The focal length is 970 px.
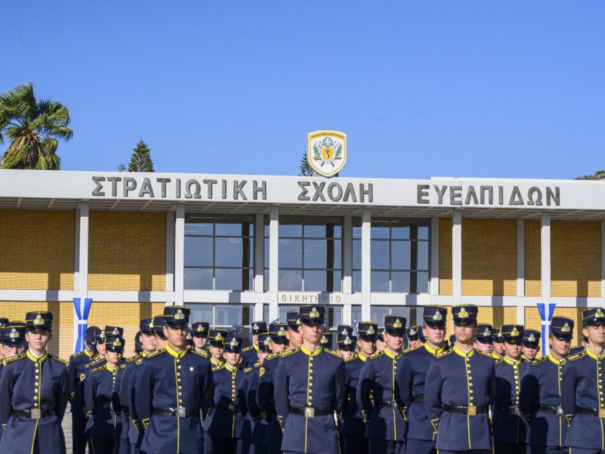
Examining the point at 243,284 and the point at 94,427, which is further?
the point at 243,284

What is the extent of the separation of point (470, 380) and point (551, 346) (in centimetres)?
185

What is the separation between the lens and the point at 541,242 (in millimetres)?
35173

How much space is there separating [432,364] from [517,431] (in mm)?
2260

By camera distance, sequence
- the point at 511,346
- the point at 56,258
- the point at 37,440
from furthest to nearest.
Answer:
the point at 56,258, the point at 511,346, the point at 37,440

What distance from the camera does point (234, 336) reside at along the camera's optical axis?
13404 mm

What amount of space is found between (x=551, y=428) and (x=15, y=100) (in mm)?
33642

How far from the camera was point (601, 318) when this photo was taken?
390 inches

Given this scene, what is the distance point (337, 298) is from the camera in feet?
114

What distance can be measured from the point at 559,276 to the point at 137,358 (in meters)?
28.8

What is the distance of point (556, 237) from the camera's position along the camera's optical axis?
3747cm

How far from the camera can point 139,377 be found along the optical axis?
9184 millimetres

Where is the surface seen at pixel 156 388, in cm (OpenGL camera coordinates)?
(-137, -152, -912)

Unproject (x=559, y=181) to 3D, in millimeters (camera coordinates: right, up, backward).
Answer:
(9074, 1587, -33981)

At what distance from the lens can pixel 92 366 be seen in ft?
42.3

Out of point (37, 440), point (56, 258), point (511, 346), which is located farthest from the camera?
point (56, 258)

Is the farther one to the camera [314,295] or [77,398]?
[314,295]

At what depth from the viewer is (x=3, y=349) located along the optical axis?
10338mm

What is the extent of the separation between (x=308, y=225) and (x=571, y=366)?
26.7 m

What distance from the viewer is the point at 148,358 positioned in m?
9.23

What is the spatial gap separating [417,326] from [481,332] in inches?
118

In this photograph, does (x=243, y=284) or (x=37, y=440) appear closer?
(x=37, y=440)

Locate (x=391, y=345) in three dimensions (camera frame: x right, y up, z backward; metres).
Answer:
(0.99, -1.33, -10.83)
